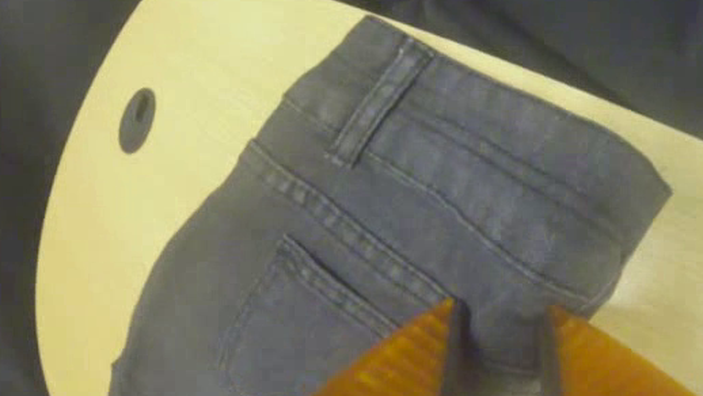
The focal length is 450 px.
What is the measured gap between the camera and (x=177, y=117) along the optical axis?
0.960 feet

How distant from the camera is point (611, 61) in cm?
48.9

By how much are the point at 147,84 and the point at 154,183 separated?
0.329 feet

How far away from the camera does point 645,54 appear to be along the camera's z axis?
428 millimetres

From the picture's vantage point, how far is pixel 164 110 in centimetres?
30.4

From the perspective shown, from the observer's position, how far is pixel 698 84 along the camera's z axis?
41.6cm

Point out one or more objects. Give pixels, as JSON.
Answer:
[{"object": "grey denim jeans", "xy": [392, 216]}]

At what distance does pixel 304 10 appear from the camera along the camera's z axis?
238 mm

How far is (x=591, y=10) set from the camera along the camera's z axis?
41.1cm

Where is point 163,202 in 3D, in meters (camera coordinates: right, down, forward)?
(-0.135, 0.009, 0.288)

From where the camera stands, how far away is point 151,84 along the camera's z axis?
326 millimetres

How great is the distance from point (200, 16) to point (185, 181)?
5.66 inches

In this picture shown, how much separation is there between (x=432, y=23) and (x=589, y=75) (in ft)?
1.09

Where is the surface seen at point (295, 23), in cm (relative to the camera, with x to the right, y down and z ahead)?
(-3.9, -11.3, 24.0)
